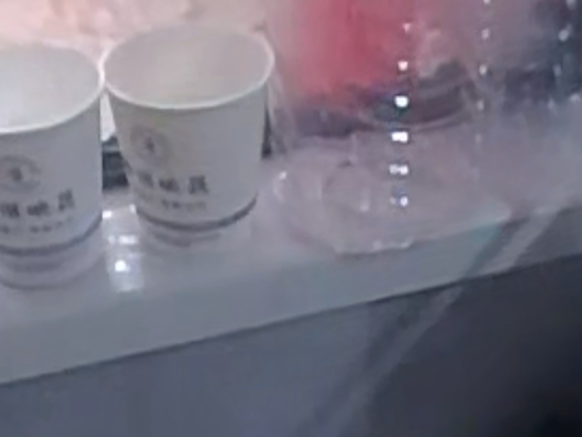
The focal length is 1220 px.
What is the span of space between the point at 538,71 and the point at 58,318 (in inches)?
9.26

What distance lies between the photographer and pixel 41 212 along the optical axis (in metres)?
0.496

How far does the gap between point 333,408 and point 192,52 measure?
0.199 meters

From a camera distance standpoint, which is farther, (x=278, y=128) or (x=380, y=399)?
(x=380, y=399)

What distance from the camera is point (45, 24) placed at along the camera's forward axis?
529 millimetres

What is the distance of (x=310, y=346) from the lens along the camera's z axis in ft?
1.921

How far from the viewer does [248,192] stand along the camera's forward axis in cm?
52.7

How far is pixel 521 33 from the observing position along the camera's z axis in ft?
1.681

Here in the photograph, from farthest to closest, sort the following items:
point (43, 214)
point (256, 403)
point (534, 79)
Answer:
point (256, 403) > point (534, 79) > point (43, 214)

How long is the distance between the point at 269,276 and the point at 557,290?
5.95 inches

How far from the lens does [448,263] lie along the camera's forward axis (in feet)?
1.873

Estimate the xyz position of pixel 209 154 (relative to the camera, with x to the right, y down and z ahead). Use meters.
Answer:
(-0.034, -0.026, 0.505)

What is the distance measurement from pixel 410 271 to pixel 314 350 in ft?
0.204

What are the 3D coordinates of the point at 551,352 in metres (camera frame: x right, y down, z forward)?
(0.134, 0.070, 0.637)

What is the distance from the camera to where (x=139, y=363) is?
0.549 m

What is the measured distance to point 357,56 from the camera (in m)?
0.504

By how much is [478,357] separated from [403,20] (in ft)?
0.694

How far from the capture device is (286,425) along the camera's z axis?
62.3cm

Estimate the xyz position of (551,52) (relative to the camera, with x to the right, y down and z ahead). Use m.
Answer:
(0.110, -0.070, 0.533)

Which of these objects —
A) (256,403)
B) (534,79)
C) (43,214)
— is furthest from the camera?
(256,403)

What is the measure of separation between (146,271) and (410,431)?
190mm

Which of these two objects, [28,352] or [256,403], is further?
[256,403]

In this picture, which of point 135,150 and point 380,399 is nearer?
point 135,150
